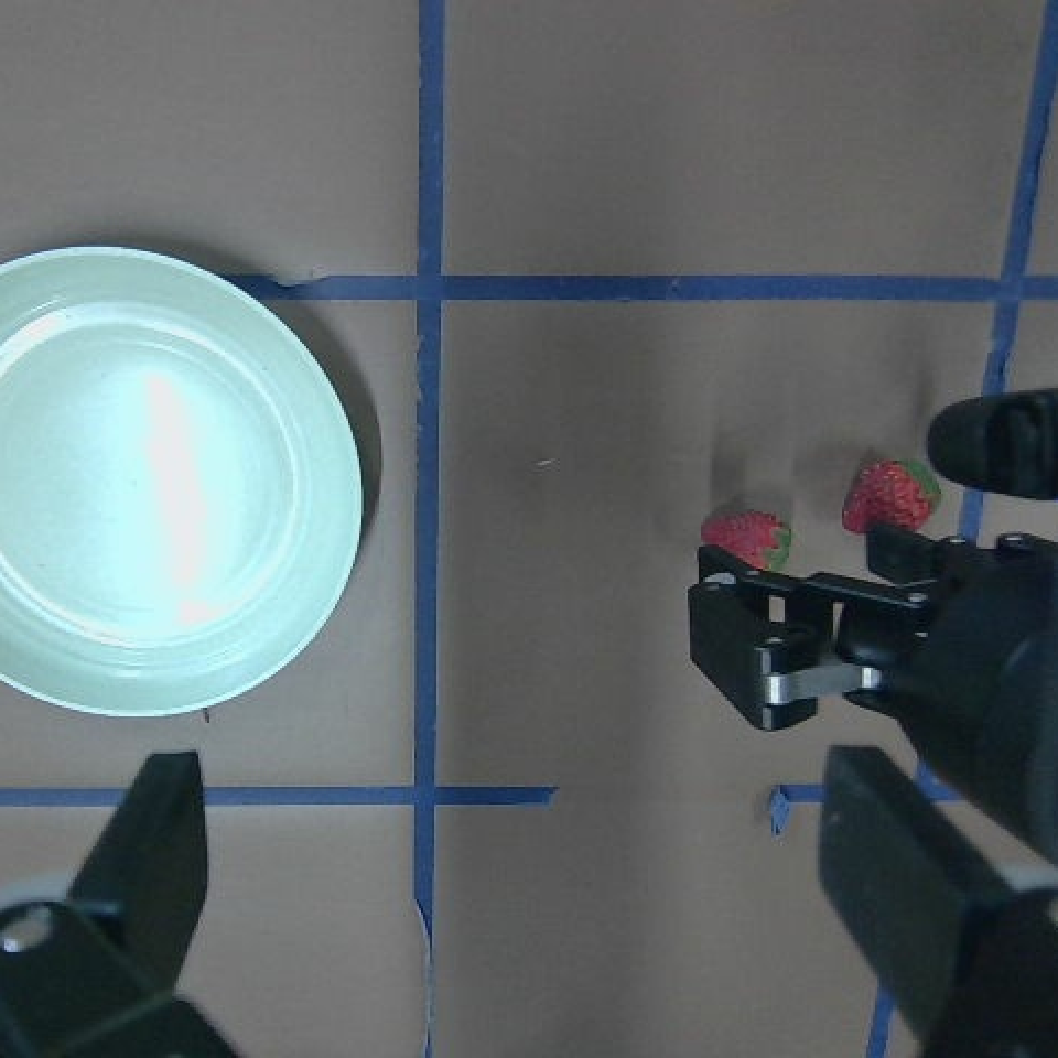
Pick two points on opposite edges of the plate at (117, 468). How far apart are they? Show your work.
Actual size ~ 19.6 cm
Edge pixels: (116, 250), (116, 713)
Size in pixels = 713 - 250 = 463 px
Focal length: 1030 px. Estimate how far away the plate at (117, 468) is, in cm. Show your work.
Depth = focal length * actual size / size in pixels = 1030 * 19.6 / 463 = 43.6 cm
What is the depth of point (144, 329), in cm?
41.6
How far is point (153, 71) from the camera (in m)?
0.39
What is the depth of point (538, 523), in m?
0.45
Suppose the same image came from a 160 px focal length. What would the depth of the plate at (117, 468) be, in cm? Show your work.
Depth = focal length * actual size / size in pixels = 160 * 19.6 / 463 = 6.8 cm
